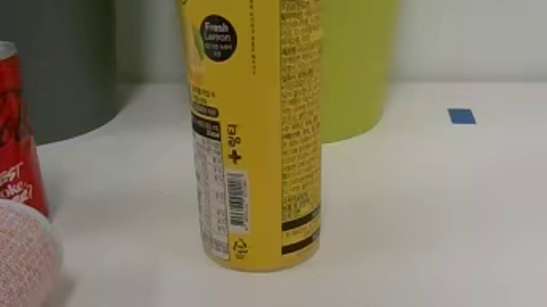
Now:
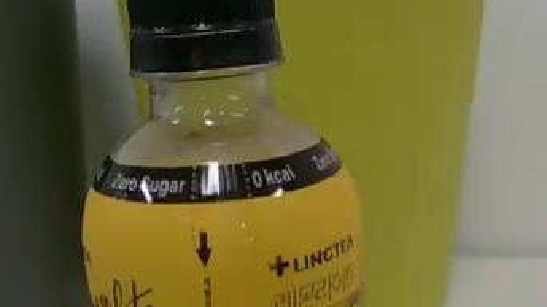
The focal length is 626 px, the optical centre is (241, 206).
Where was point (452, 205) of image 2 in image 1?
[388, 14]
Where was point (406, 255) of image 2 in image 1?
[354, 45]
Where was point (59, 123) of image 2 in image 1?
out of view
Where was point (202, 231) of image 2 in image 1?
out of view
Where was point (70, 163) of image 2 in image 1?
out of view
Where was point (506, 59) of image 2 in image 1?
out of view
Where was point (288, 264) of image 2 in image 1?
out of view
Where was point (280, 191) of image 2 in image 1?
out of view
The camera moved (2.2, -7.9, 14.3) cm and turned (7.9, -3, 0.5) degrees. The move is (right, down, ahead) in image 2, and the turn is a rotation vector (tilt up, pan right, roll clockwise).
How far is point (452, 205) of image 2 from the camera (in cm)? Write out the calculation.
Match in image 1: (388, 14)
Lens distortion: small
Corrected for the turn = (388, 14) rotated by (-7.9, 3, -0.5) degrees = (416, 102)
Shift in y = 102 − 205 = -103 px
Pixels from centre = 102 − 206 = -104 px
Depth = (focal length × move down − pixels from centre × move ahead) / shift = (626 × (-7.9) − (-104) × 14.3) / (-103) = (-4945.4 − (-1487.2)) / (-103) = -3458.2 / (-103) = 33.6 cm
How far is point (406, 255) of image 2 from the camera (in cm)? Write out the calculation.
Match in image 1: (354, 45)
Lens distortion: small
Corrected for the turn = (354, 45) rotated by (-7.9, 3, -0.5) degrees = (384, 132)
Shift in y = 132 − 255 = -123 px
Pixels from centre = 132 − 206 = -74 px
Depth = (focal length × move down − pixels from centre × move ahead) / shift = (626 × (-7.9) − (-74) × 14.3) / (-123) = (-4945.4 − (-1058.2)) / (-123) = -3887.2 / (-123) = 31.6 cm
